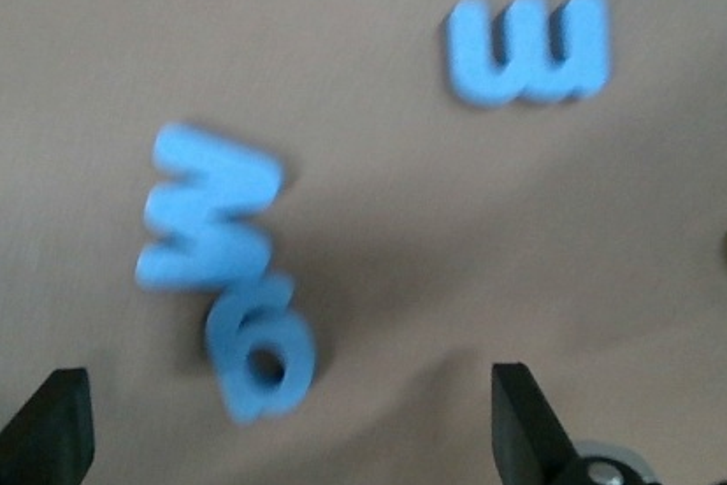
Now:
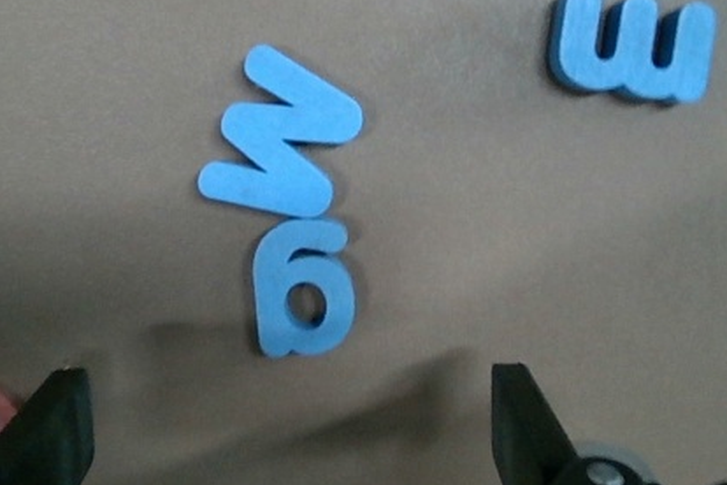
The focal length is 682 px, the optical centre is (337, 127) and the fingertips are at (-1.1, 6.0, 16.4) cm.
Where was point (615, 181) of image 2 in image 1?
[541, 183]
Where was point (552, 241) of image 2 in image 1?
[495, 251]
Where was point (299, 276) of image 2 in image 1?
[253, 338]
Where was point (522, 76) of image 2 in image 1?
[427, 102]
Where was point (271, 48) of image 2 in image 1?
[179, 125]
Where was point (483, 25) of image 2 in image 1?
[379, 58]
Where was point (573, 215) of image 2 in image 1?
[507, 224]
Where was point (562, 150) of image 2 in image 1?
[483, 164]
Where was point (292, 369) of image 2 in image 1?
[265, 430]
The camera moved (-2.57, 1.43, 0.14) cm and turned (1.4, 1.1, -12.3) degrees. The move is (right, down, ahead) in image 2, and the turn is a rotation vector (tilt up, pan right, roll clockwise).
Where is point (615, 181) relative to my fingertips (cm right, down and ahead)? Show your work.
Same point in image 1: (541, 183)
Lens distortion: small
Corrected for the turn = (541, 183) rotated by (-1.4, -1.1, 12.3) degrees = (509, 240)
Parallax in x = 509 − 615 = -106 px
Pixels from centre = 509 − 337 = 172 px
Depth = (focal length × move right − pixels from centre × move ahead) ÷ parallax = (682 × (-2.57) − 172 × 0.14) ÷ (-106) = (-1752.74 − 24.08) ÷ (-106) = -1776.82 ÷ (-106) = 16.8 cm
Right of the camera = (x − centre x) × depth ÷ focal length = (615 − 337) × 16.8 ÷ 682 = 6.8 cm
Down from the camera = (y − centre y) × depth ÷ focal length = (181 − 127) × 16.8 ÷ 682 = 1.3 cm
From the fingertips = (right, down, depth) − fingertips = (6.8, 1.3, 16.8) − (-1.1, 6.0, 16.4) = (7.9, -4.7, 0.4) cm
If I closed now, would that point be between the fingertips? no
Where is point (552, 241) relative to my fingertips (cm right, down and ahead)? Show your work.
Same point in image 1: (495, 251)
Lens distortion: small
Corrected for the turn = (495, 251) rotated by (-1.4, -1.1, 12.3) degrees = (450, 297)
Parallax in x = 450 − 552 = -102 px
Pixels from centre = 450 − 337 = 113 px
Depth = (focal length × move right − pixels from centre × move ahead) ÷ parallax = (682 × (-2.57) − 113 × 0.14) ÷ (-102) = (-1752.74 − 15.82) ÷ (-102) = -1768.56 ÷ (-102) = 17.3 cm
Right of the camera = (x − centre x) × depth ÷ focal length = (552 − 337) × 17.3 ÷ 682 = 5.5 cm
Down from the camera = (y − centre y) × depth ÷ focal length = (241 − 127) × 17.3 ÷ 682 = 2.9 cm
From the fingertips = (right, down, depth) − fingertips = (5.5, 2.9, 17.3) − (-1.1, 6.0, 16.4) = (6.6, -3.1, 0.9) cm
If I closed now, would that point be between the fingertips? no
